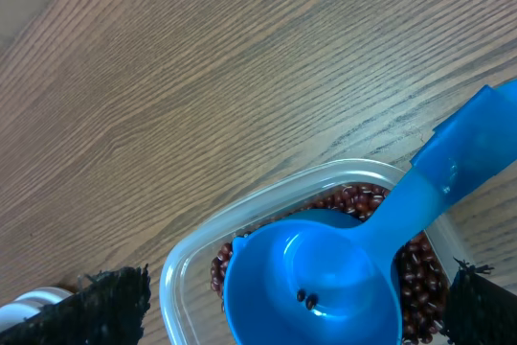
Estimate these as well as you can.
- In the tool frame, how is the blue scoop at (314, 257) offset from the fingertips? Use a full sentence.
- It's 7 mm to the right, 52 mm down and 75 mm forward in the gripper's frame.
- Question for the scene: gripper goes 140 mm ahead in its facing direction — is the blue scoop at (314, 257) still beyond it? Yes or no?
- No
